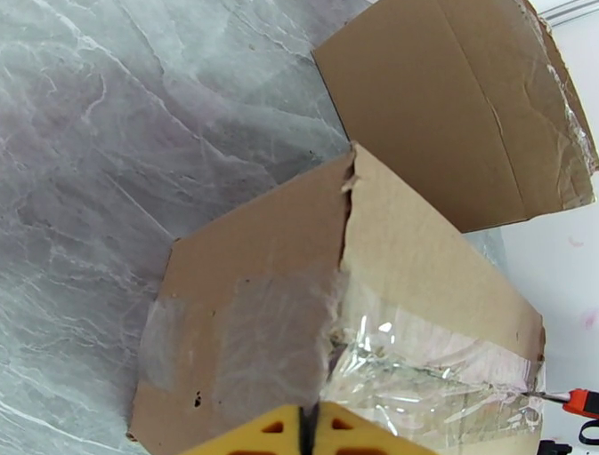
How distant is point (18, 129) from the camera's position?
17.6 cm

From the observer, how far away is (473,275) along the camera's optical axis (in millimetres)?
156

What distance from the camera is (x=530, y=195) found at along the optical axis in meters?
0.257

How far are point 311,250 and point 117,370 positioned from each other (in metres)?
0.159

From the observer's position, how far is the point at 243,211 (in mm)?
164

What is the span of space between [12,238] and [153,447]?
140mm

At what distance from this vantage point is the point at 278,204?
0.141 meters

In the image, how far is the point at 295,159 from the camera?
0.329m

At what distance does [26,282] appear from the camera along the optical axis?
0.168 m

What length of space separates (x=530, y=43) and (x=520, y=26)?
0.050 feet

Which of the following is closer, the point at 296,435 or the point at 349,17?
the point at 296,435

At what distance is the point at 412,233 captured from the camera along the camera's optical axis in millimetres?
127

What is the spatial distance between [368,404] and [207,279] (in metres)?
0.096

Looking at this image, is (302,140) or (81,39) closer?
(81,39)

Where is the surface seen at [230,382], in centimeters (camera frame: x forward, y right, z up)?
(12.0, -2.4, -5.3)

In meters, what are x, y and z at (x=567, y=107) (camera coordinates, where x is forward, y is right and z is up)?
(0.207, 0.194, 0.088)

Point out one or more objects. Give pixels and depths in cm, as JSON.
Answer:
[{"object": "orange-handled cutter", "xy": [584, 397], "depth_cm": 16.0}]

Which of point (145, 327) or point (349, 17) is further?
point (349, 17)
